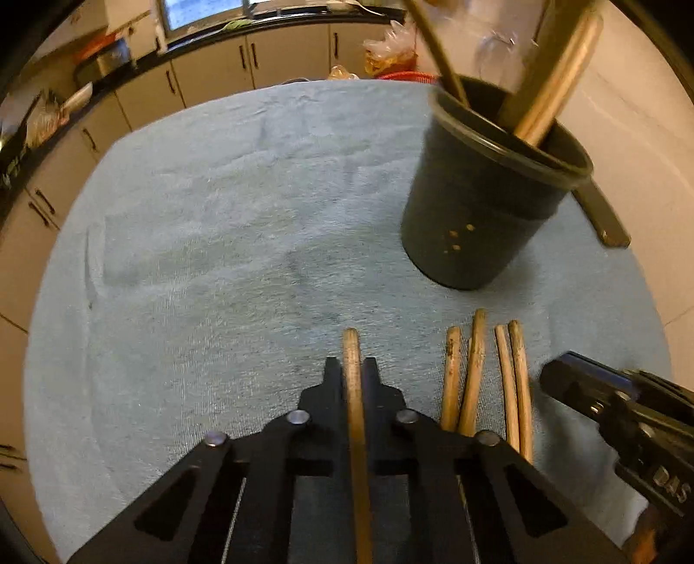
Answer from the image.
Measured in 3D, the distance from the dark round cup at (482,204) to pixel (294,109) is 26.3 centimeters.
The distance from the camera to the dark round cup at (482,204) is 9.8 centimeters.
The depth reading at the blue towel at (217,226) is 16.9 centimeters.
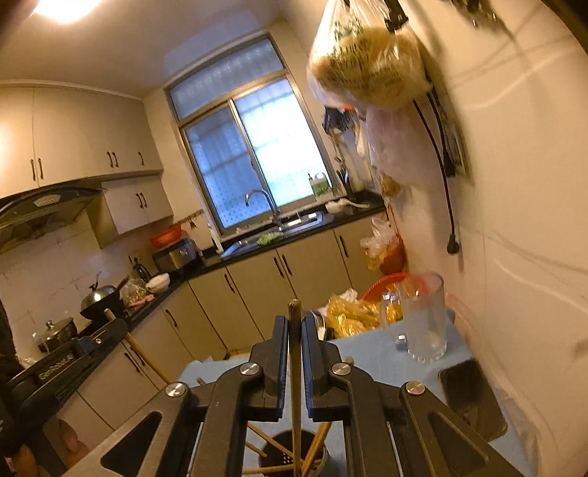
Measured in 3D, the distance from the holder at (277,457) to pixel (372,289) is 77.1 centimeters.
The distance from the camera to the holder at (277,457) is 19.7 centimeters.
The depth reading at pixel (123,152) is 144.8 centimeters.
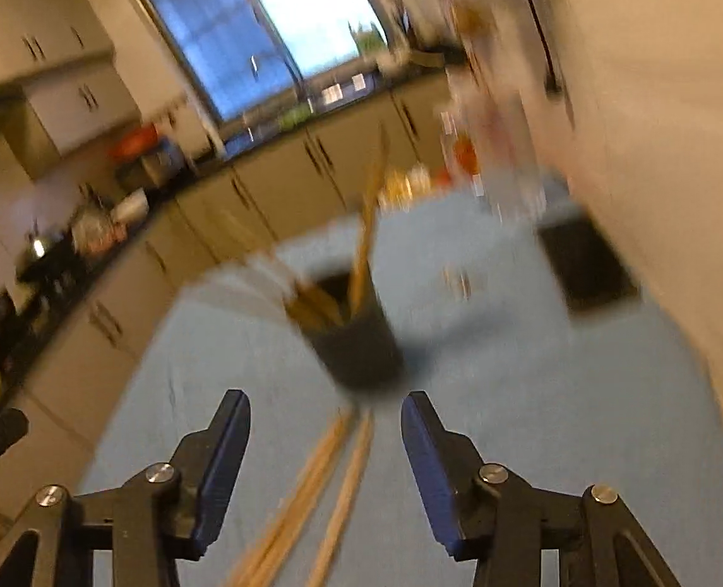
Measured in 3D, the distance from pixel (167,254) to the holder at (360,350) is 145.9 centimeters.
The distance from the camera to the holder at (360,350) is 32.9 centimeters.
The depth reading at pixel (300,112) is 150.6 centimeters.
